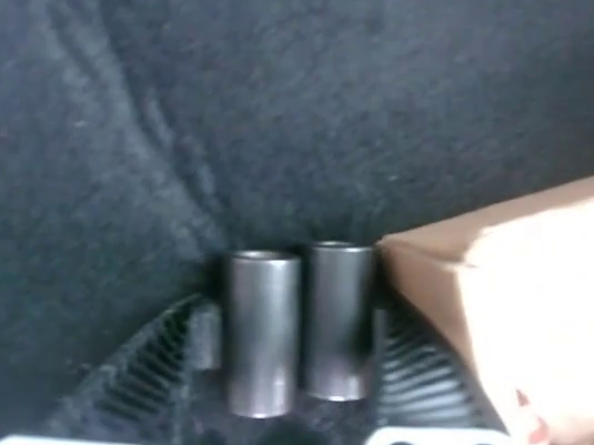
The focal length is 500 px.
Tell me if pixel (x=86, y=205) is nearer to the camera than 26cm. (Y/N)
Y.
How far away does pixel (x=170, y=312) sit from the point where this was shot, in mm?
It's 112mm away.
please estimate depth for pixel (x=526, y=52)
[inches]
Roughly 5.5in.
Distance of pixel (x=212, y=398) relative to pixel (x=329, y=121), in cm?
Best guess: 7.2cm.
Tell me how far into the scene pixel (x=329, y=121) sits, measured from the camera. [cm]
Estimated at 12.6cm.
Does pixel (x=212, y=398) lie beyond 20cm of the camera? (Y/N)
N.
